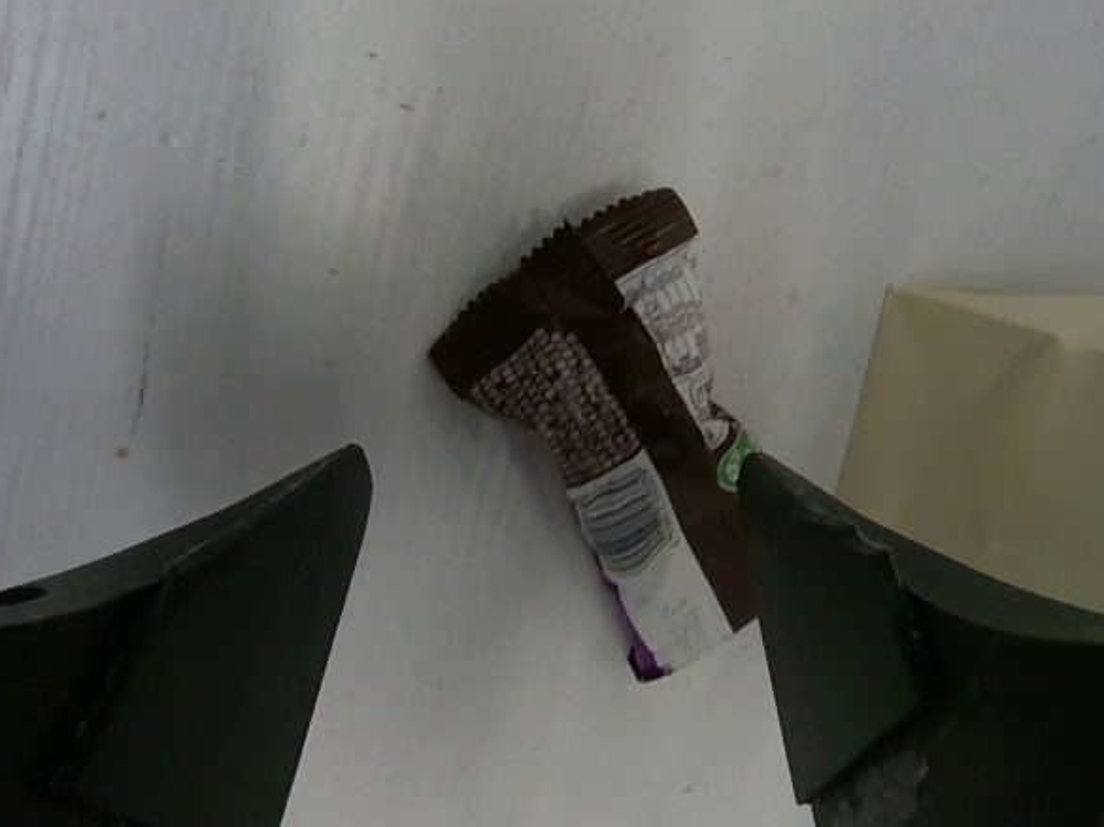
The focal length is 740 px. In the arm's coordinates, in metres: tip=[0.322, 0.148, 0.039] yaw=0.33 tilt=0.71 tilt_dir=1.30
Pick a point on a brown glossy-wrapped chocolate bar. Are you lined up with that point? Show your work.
Brown glossy-wrapped chocolate bar: at (610, 433)
Where the gripper would land if lowered straight down: (550, 467)
Error right in the picture ≈ 0.010 m
Error up in the picture ≈ 0.008 m
Picture right, in the arm's axes = (cos(yaw), sin(yaw)) = (cos(0.33), sin(0.33)) = (0.946, 0.324)
Picture up, in the arm's axes = (-sin(yaw), cos(yaw)) = (-0.324, 0.946)
Move = error right × picture right + error up × picture up = 0.010 × (0.946, 0.324) + 0.008 × (-0.324, 0.946) = (0.007, 0.011) m
Goal = tip + move = (0.322, 0.148) + (0.007, 0.011) = (0.329, 0.159) m
Length of the move = √(0.007² + 0.011²) = 0.013 m
Lined up (within 0.02 m)? 0.013 < 0.02, so yes
